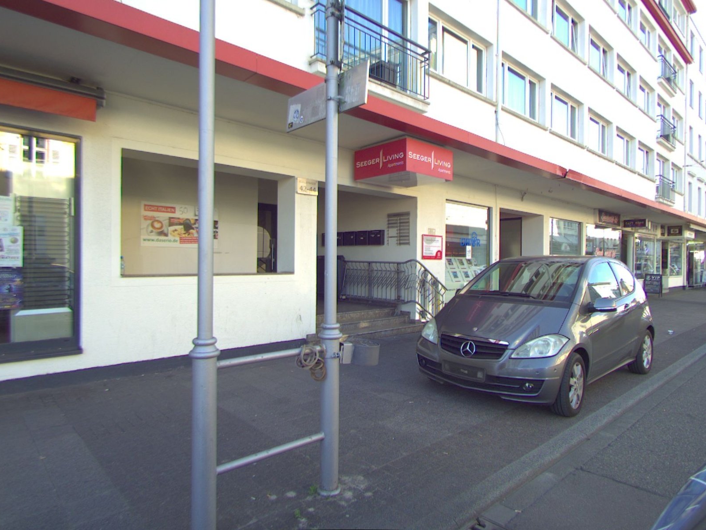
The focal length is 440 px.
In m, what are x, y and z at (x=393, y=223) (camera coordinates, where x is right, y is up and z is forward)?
(0.88, 0.88, 9.56)

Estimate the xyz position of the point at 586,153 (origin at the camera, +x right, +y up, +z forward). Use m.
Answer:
(8.04, 3.70, 15.06)

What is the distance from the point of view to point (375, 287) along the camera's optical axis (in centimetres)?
995

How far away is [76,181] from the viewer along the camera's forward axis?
5.06 metres

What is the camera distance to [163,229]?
7521 mm

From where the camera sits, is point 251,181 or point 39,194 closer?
point 39,194

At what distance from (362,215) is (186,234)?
4074 millimetres

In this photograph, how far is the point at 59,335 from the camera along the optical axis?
16.2 ft

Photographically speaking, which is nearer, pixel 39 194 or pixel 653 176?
pixel 39 194

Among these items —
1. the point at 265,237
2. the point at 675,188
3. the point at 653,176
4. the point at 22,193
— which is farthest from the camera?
the point at 675,188

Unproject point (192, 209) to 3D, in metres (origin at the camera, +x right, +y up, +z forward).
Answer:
(-2.89, 0.96, 7.90)

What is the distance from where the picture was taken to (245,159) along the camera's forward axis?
6.36m

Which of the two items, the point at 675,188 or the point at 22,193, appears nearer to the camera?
the point at 22,193

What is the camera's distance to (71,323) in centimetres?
505

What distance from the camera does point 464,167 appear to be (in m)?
9.40

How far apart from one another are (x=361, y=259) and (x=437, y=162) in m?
3.29

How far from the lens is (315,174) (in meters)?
7.20

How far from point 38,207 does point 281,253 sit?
11.0ft

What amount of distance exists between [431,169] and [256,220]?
3.68m

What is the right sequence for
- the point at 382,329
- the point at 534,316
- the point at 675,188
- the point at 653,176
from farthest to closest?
the point at 675,188 > the point at 653,176 > the point at 382,329 > the point at 534,316

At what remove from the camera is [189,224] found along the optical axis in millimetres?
7841

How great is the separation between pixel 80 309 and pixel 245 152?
115 inches

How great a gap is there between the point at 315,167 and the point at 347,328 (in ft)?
9.31
